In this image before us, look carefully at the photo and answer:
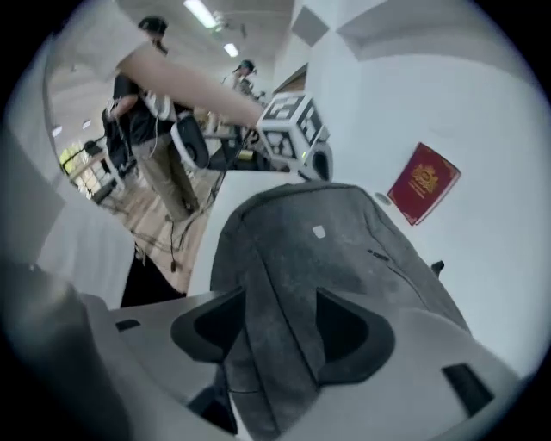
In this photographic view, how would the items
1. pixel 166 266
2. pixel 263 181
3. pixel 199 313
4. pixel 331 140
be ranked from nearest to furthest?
pixel 199 313 < pixel 263 181 < pixel 331 140 < pixel 166 266

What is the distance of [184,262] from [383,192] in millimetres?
1398

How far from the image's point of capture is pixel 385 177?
42.4 centimetres

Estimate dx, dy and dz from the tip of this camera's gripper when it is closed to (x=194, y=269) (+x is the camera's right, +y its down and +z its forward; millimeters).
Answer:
(-121, 19, 67)

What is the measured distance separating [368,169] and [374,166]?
0.037 m

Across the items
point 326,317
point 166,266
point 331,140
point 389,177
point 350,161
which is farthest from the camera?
point 166,266

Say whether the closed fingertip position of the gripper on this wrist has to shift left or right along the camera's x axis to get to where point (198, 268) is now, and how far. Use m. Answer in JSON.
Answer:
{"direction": "left", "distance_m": 0.114}

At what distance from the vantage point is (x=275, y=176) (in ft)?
1.205

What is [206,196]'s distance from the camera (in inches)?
58.07

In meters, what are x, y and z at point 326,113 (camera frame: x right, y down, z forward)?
(0.295, -0.654, 0.616)

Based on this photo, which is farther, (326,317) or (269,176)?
(269,176)

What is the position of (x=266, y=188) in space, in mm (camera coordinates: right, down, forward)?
(-28, -86, 322)

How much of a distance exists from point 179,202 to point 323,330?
1.453m

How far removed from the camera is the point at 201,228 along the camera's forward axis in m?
1.186

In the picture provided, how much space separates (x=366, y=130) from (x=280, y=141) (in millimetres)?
641

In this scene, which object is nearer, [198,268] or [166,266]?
[198,268]

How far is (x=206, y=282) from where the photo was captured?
16.2 cm

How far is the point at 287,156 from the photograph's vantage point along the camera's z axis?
6.91 inches

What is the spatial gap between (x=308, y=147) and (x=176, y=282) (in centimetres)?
124.3

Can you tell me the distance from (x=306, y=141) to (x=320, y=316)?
193 millimetres

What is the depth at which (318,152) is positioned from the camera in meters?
0.223

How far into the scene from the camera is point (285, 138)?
149 millimetres

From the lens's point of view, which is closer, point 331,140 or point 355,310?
point 355,310

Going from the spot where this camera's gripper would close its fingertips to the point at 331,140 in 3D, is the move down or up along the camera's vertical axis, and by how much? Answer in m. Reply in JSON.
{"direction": "up", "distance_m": 0.604}

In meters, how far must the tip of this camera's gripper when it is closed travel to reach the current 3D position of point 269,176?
0.318

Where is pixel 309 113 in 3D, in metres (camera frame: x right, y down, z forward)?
(0.041, -0.141, 0.136)

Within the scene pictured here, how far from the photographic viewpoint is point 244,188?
314mm
